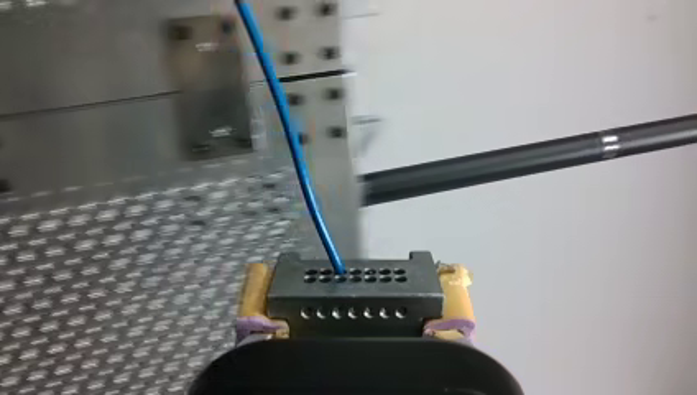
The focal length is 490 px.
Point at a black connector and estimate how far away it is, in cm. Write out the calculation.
Location: (354, 303)
Endpoints: (267, 294), (443, 294)
Apparent span = 443 − 267 = 176 px
Actual span ≈ 4.0 cm
Depth = focal length × actual span / apparent span = 490 × 4.0 / 176 = 11.1 cm
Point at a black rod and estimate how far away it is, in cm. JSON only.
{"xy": [528, 157], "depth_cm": 47.1}
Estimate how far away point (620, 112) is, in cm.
48.9
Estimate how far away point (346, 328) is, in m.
0.113
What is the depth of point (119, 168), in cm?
36.5
